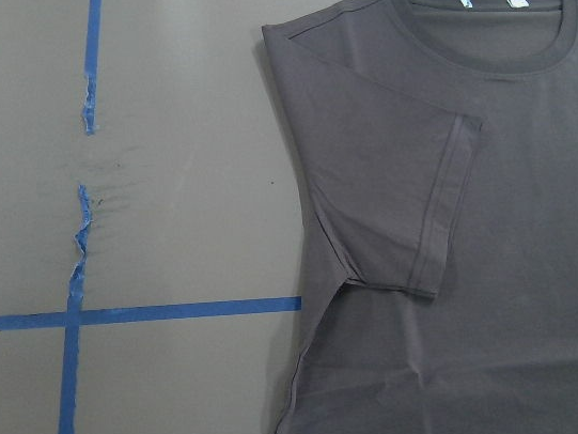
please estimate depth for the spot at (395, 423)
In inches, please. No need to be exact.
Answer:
about 13 in
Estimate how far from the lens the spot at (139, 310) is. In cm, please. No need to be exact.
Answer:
about 34 cm
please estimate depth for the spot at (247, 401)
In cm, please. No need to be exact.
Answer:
about 33 cm
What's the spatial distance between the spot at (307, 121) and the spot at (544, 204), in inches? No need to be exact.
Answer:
about 8 in
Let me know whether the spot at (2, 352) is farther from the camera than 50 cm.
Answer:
no
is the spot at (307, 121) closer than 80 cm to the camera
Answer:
yes
